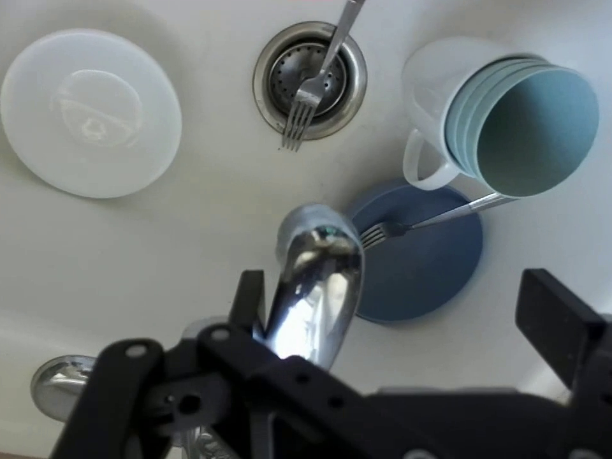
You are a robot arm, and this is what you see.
### Is the separation between the white dish at 91,114 and the camera under 90 cm?
yes

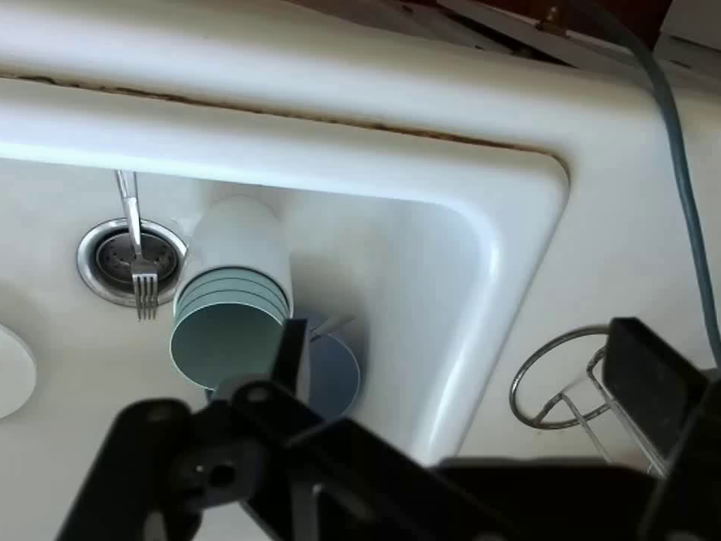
### Is the separation between point 49,82 and the camera under 50 cm?
yes

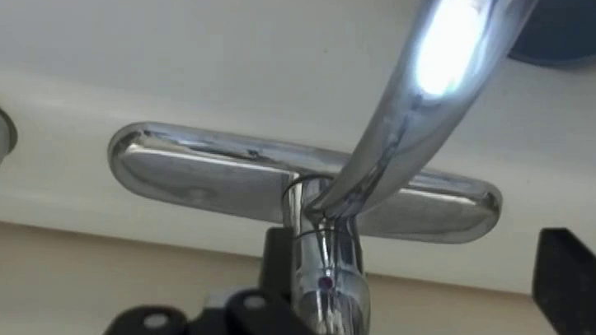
### Is the separation between the nozzle at 447,58 and the camera under 8 cm?
no

